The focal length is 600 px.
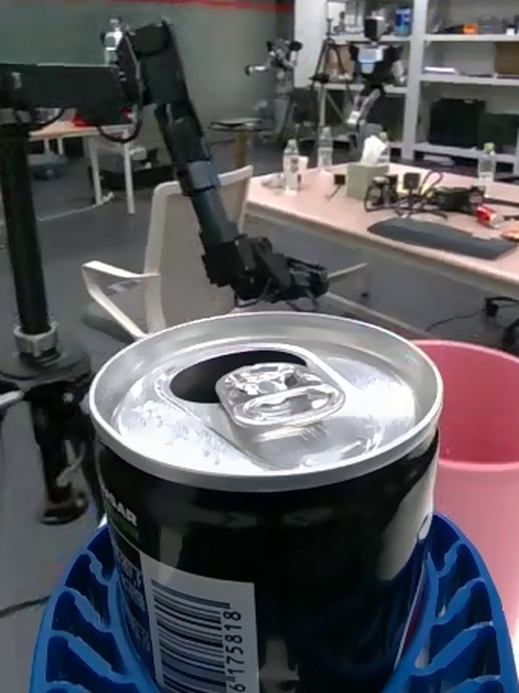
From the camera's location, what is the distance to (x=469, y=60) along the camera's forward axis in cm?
656.6

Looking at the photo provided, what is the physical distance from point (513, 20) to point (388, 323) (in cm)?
506.5

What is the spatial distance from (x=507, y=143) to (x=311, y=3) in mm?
3127

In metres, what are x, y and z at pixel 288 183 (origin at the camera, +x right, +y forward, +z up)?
(0.118, 2.411, 0.665)

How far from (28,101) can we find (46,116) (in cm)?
2.7

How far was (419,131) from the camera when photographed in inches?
283.53

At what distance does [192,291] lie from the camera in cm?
195.2

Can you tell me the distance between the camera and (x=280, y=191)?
7.931ft

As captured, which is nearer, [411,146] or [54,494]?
[54,494]

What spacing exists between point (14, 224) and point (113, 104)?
163 millimetres

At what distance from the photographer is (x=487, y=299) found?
10.561ft

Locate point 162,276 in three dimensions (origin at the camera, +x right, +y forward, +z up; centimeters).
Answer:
(-30.0, 185.2, 21.7)

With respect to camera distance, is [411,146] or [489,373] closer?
[489,373]

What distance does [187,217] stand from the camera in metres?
1.802

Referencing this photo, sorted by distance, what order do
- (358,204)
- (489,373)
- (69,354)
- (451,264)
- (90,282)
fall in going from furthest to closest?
(358,204) > (90,282) > (451,264) > (69,354) > (489,373)

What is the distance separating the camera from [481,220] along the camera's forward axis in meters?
1.952

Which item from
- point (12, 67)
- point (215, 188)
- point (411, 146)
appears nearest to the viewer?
point (12, 67)

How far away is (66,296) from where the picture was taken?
11.129 feet

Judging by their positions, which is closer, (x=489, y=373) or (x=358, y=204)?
(x=489, y=373)

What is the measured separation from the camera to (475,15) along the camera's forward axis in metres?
6.394

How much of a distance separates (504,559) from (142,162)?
591.7 centimetres

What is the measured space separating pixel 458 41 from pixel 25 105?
7.273 meters

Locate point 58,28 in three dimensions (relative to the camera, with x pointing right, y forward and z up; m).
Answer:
(-2.225, 6.511, 3.524)
